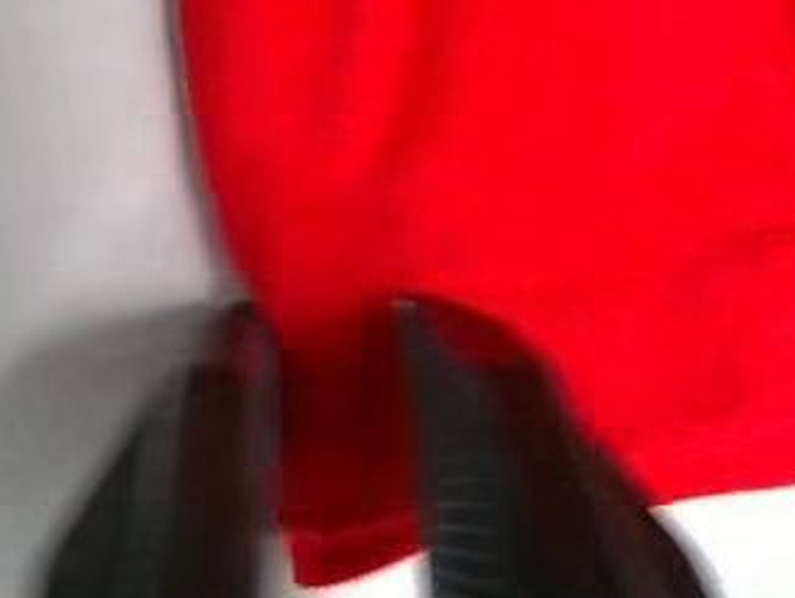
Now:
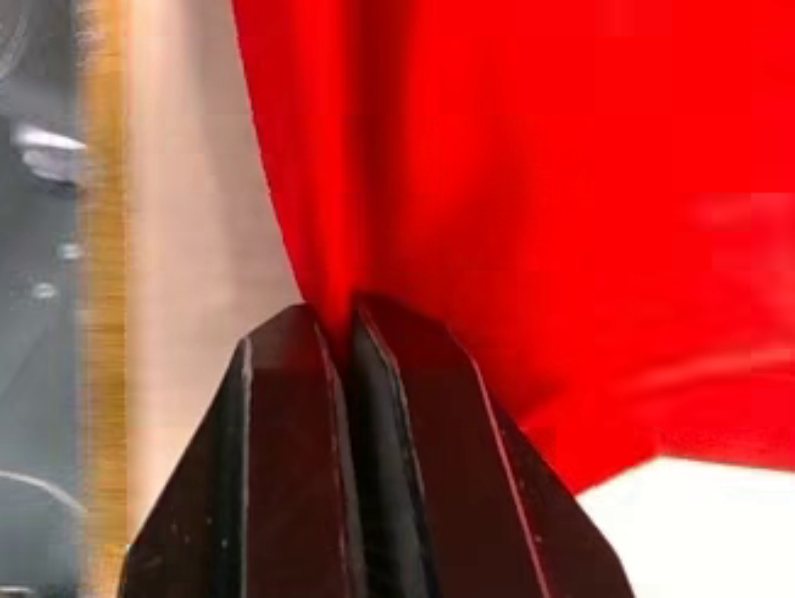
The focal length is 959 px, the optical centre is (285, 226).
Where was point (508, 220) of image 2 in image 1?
moved
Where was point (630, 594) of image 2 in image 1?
on the gripper
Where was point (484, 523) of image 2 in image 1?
on the gripper
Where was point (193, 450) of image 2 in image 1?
on the gripper
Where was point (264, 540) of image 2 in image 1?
on the gripper
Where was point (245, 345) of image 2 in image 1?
on the gripper
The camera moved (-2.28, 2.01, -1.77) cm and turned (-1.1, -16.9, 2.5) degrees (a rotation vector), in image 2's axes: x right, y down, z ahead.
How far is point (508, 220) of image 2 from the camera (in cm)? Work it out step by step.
In image 1: it moved, so can't triangulate
Depth ≈ 10.1 cm
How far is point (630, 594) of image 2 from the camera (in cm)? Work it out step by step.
In image 1: it moves with the camera, so can't triangulate
Depth ≈ 6.1 cm
